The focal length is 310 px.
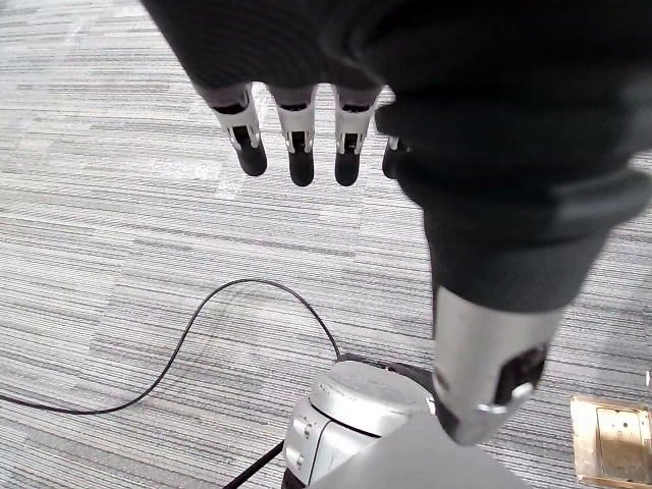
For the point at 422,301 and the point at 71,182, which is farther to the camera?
the point at 71,182

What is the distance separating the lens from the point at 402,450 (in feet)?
0.772

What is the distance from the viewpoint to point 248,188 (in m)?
0.693

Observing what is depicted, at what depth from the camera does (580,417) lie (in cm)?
45.4

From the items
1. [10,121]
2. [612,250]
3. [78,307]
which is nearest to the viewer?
[612,250]

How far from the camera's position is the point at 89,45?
39.09 inches

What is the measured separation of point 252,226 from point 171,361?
0.959 feet

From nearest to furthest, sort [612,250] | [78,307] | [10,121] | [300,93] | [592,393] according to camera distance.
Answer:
[300,93]
[592,393]
[612,250]
[78,307]
[10,121]

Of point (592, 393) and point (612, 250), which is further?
point (612, 250)

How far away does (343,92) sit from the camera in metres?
0.112

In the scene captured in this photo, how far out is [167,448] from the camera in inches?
20.68

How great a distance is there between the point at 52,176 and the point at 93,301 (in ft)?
1.330

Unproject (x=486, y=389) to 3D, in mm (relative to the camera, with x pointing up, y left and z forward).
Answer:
(-38, -43, 87)

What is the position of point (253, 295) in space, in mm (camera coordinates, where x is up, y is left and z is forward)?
(-82, 159, 600)

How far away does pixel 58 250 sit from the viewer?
2.351 ft

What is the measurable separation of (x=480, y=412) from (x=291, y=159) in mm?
149

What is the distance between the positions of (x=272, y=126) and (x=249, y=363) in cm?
54.0

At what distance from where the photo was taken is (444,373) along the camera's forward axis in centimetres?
9.2

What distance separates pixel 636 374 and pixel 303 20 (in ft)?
2.138

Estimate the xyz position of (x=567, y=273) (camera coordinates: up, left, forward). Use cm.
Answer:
(-0.4, -5.0, 6.6)

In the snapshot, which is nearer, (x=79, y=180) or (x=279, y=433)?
(x=279, y=433)

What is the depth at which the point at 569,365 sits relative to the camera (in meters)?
0.478

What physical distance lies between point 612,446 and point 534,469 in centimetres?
11.6
